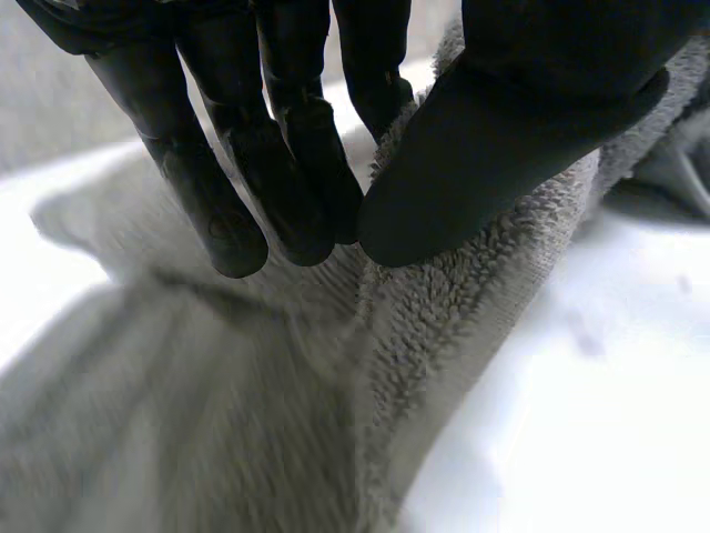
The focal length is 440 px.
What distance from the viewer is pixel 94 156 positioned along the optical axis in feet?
2.087

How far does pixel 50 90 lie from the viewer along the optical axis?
583mm

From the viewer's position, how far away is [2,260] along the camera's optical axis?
40.2 centimetres

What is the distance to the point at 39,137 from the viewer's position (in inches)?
23.50

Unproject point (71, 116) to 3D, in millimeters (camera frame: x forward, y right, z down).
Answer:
(604, -398, -216)

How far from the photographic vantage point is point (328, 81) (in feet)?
2.444

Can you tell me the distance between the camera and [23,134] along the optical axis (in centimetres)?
58.8

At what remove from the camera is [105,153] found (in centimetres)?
64.1

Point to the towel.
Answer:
(444, 334)

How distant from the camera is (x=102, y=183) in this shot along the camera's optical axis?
0.548 metres

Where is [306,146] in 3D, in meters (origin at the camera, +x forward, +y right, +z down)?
(0.314, -0.036, -0.090)
